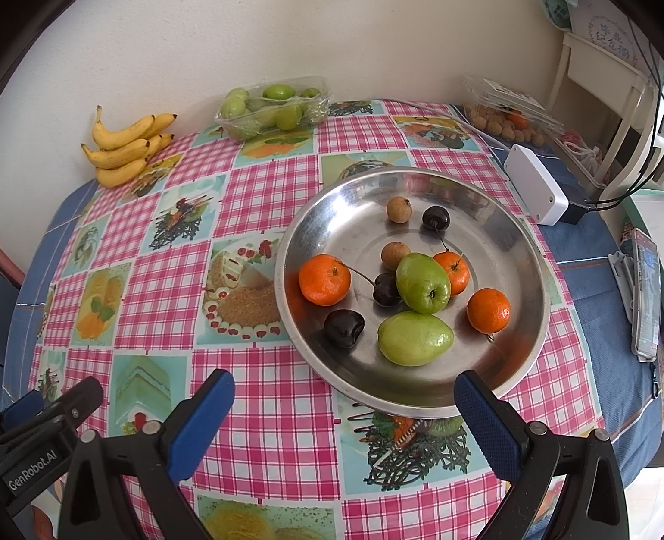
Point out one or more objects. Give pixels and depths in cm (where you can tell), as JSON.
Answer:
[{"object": "phone", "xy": [647, 287]}, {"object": "white box", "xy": [536, 183], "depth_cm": 24.2}, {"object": "steel plate", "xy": [501, 230], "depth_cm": 22.4}]

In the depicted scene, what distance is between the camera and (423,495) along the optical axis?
12.8 cm

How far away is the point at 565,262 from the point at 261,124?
1.495 feet

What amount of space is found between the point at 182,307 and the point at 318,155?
0.251m

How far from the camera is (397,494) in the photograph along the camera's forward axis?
5.21 inches

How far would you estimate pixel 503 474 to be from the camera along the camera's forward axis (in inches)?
1.97

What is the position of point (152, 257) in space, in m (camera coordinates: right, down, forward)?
(-0.223, -0.020, 0.275)

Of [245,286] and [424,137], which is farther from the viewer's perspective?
[424,137]

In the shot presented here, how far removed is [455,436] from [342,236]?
20.2 cm

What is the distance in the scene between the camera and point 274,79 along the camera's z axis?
1.317 feet

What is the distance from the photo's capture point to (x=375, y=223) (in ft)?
0.858

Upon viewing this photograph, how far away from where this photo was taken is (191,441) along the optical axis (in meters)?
0.062

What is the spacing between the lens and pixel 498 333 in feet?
0.611

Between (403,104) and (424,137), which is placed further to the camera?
(403,104)

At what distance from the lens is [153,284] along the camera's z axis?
0.253 metres

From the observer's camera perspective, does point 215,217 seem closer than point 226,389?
No

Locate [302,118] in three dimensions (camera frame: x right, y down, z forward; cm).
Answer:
(-4.7, -23.5, 36.1)

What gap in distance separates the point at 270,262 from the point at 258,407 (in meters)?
0.133
